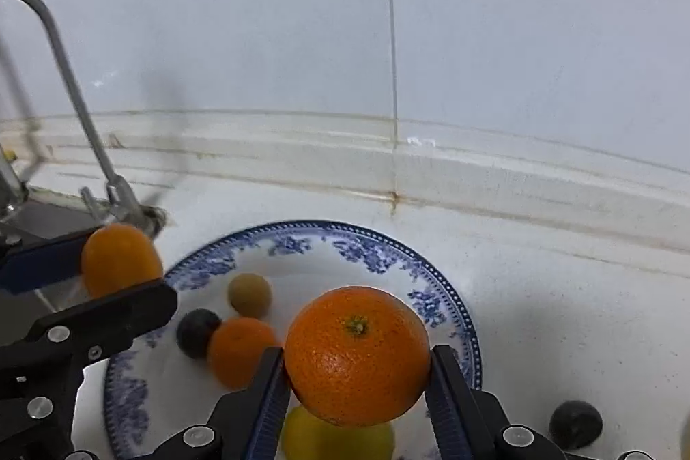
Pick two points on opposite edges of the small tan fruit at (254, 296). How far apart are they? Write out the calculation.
Actual size ≈ 2.8 cm
Opposite edges: (226, 296), (271, 296)
Size in pixels = 271 − 226 = 45 px
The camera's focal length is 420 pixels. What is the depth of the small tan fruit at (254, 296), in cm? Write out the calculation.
Distance = focal length × actual size / size in pixels = 420 × 2.8 / 45 = 26.1 cm
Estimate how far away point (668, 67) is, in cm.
20.3
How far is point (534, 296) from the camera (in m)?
0.259
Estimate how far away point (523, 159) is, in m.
0.291
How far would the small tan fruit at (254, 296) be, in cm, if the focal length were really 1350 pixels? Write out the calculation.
Distance = focal length × actual size / size in pixels = 1350 × 2.8 / 45 = 84.0 cm
